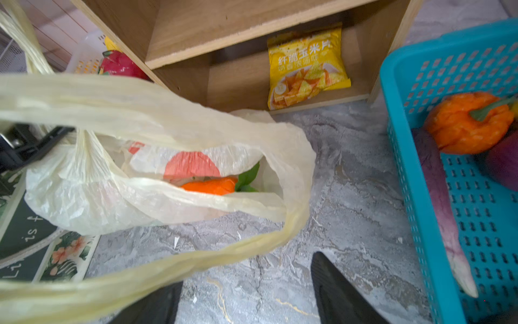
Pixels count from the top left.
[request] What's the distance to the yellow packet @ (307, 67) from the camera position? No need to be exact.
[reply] About 310 millimeters.
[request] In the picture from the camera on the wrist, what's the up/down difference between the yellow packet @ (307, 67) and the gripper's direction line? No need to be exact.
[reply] Nudge it 80 millimeters up.
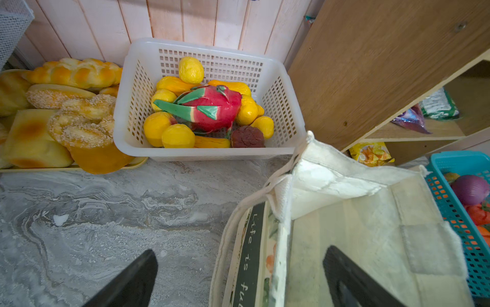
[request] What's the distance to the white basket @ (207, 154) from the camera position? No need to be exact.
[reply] About 287 millimeters.
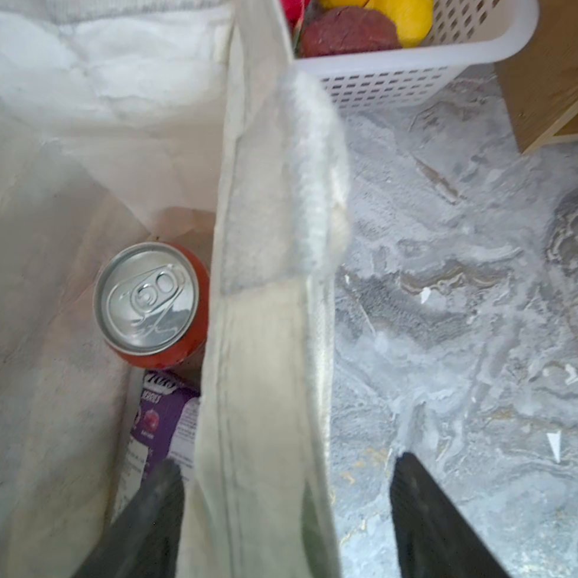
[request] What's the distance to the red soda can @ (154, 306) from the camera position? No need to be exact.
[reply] About 192 millimeters.
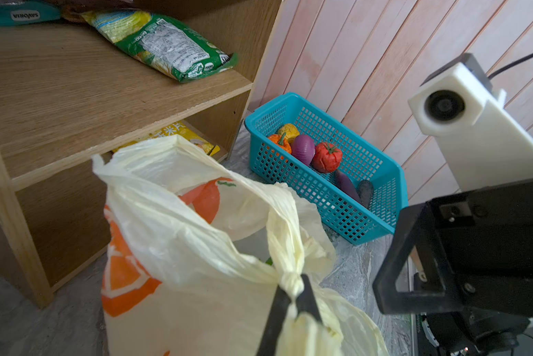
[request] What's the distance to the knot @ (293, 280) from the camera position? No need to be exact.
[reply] About 86 millimeters.
